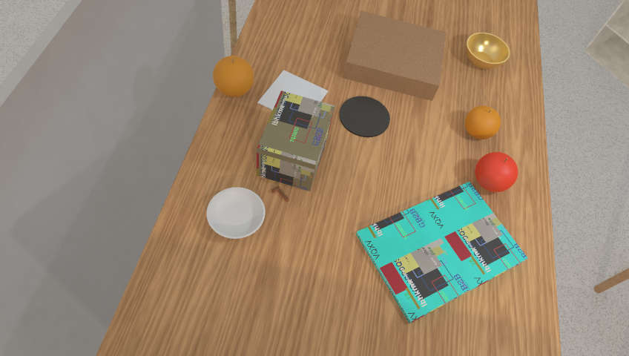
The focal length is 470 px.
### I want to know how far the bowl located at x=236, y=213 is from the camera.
roughly 79cm

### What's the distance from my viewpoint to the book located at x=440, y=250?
roughly 79cm

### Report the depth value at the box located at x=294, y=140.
roughly 78cm

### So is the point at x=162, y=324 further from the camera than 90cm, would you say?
no

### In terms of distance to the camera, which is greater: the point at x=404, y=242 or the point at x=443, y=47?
the point at x=443, y=47

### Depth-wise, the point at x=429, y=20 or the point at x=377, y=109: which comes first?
the point at x=377, y=109

